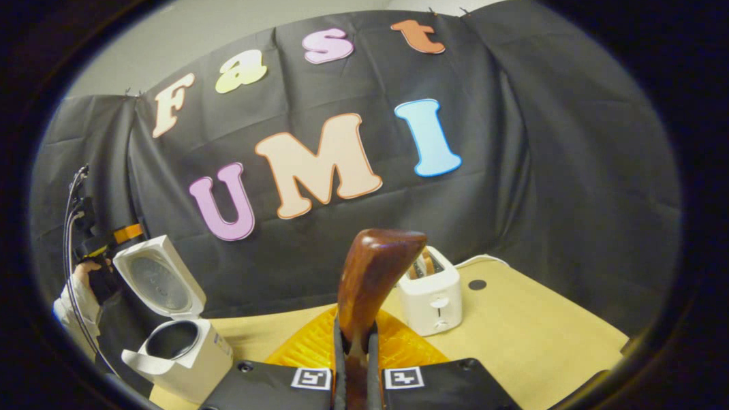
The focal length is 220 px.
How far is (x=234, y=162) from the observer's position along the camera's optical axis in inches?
26.28

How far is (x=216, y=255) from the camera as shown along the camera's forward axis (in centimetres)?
67.8

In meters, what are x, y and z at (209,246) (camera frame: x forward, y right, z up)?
(0.672, -0.595, -0.169)

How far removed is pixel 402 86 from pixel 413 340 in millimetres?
877

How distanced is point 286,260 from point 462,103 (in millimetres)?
960

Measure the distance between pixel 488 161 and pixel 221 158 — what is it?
0.99m

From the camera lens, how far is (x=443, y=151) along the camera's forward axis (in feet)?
2.38

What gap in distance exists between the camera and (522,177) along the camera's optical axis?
28.36 inches

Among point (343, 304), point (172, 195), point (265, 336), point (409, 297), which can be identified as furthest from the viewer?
point (172, 195)

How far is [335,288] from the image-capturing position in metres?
0.76

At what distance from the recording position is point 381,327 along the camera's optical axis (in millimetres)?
104

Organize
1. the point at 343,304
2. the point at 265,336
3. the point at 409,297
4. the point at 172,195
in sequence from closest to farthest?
the point at 343,304
the point at 409,297
the point at 265,336
the point at 172,195

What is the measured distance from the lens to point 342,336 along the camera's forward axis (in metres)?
0.10

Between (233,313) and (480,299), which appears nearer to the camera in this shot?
(480,299)

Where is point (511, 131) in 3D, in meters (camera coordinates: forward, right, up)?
(0.707, 0.605, 0.354)

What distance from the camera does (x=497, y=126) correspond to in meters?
0.71

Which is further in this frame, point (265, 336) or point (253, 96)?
point (253, 96)

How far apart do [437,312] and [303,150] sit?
66.2cm

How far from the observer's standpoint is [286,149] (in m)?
0.69

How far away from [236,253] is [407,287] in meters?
0.63

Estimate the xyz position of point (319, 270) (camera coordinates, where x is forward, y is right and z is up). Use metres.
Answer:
(0.749, -0.164, -0.270)

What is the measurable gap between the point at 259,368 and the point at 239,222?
75.3 centimetres

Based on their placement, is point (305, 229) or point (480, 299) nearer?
point (480, 299)
